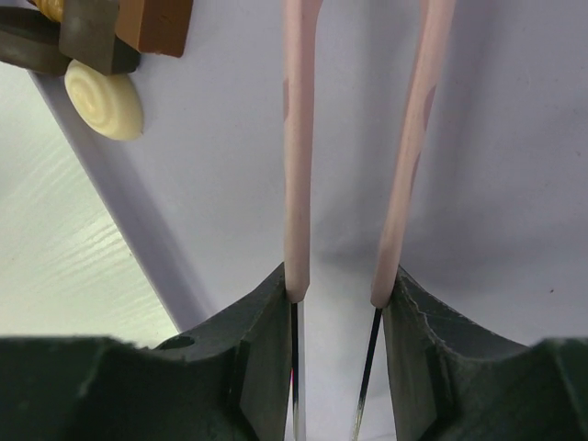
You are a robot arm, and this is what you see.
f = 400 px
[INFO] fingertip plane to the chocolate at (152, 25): 6 centimetres
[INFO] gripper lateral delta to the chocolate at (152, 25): Left: 7 centimetres
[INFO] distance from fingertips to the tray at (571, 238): 8 centimetres
